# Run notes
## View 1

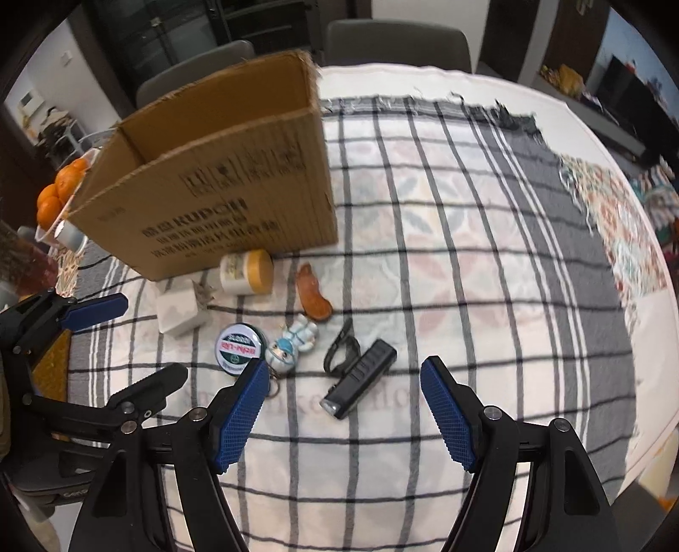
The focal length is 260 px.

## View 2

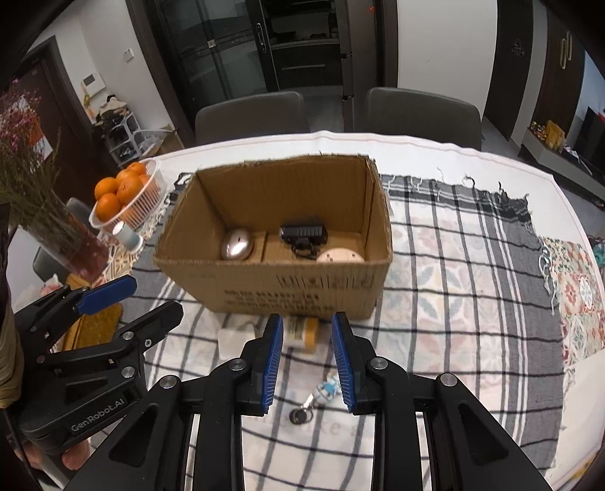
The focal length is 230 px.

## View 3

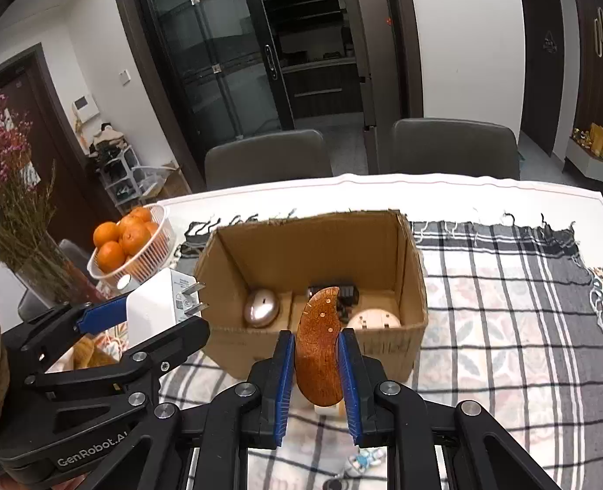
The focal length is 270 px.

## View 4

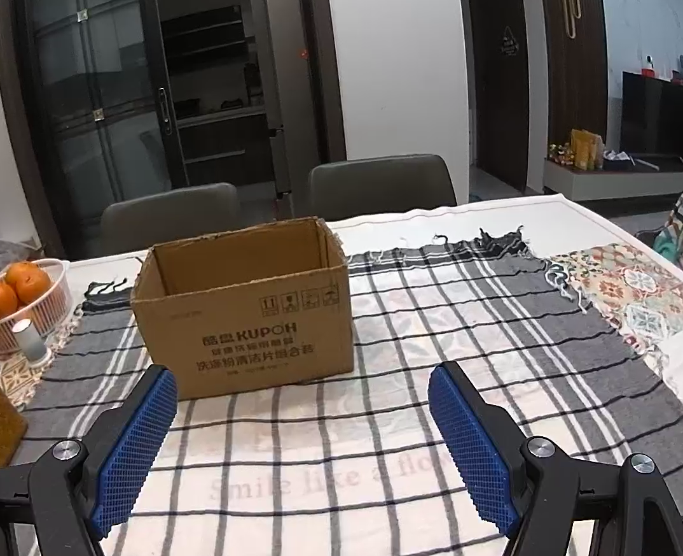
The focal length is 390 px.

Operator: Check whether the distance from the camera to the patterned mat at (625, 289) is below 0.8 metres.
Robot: yep
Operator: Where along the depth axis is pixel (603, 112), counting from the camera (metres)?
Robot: 2.453 metres
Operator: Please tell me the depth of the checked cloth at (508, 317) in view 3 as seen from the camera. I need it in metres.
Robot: 0.295 metres
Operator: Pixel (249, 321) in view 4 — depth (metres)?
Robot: 0.400 metres
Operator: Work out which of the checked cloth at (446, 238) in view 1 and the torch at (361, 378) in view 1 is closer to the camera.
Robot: the torch
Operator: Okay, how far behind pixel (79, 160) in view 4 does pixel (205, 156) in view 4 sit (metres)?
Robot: 1.819 metres
